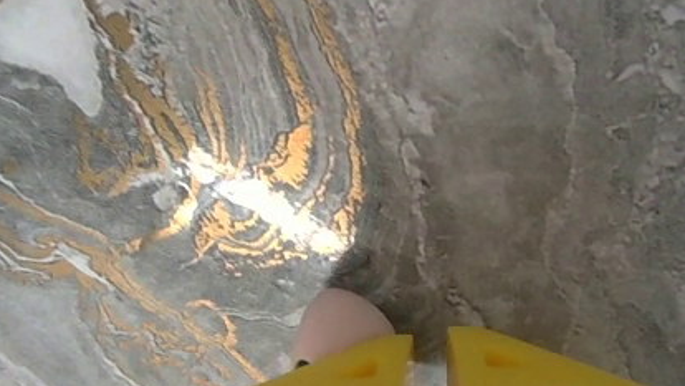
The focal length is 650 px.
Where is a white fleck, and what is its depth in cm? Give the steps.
Position in the image: (40, 30)
Edge pixels: (1, 1), (97, 60)
Span in the image = sqrt((97 - 1)^2 + (60 - 1)^2) = 113 px
True span: about 1.7 cm
Depth = focal length * true span / span in the image = 650 * 1.7 / 113 = 9.8 cm
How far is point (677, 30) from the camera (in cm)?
7.9
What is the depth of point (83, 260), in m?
0.107
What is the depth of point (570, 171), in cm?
8.6
